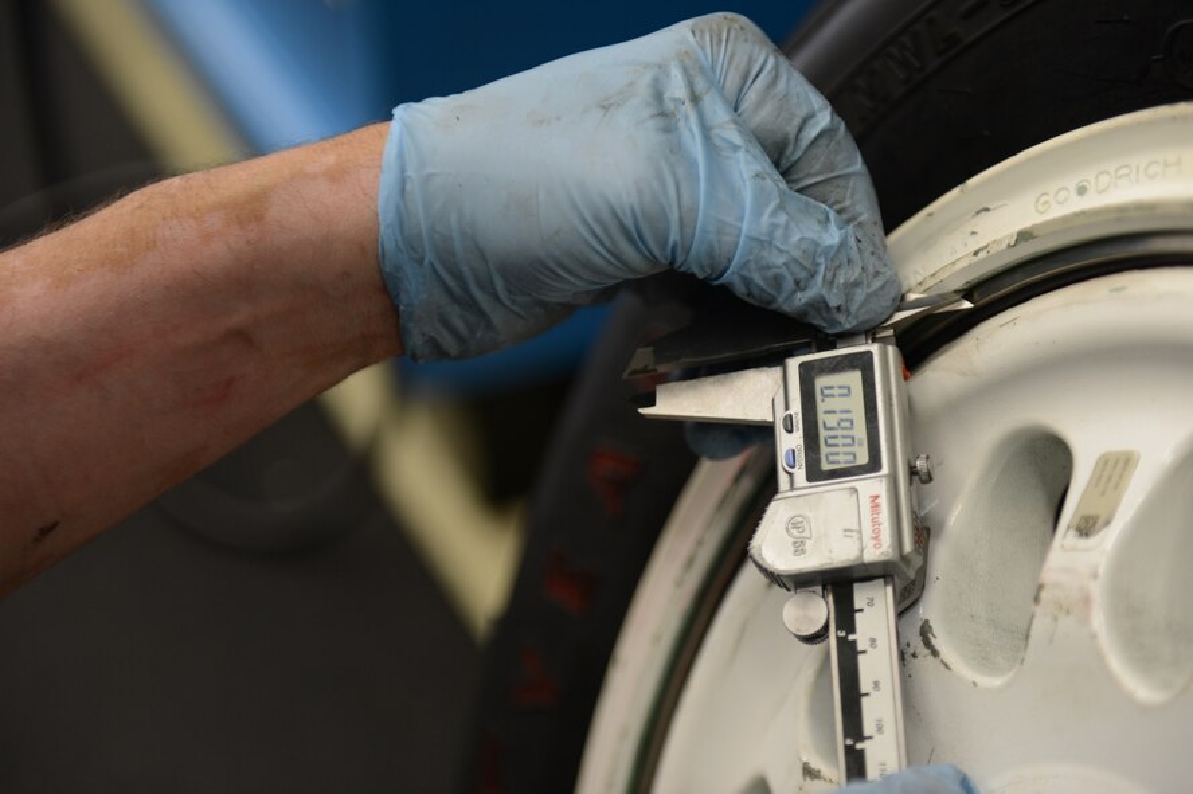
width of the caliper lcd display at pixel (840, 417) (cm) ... 1.8
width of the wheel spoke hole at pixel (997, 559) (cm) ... 2.6
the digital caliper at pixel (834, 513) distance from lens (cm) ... 51.9
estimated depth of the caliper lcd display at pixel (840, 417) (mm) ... 523
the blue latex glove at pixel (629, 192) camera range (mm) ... 537
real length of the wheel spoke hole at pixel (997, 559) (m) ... 0.063
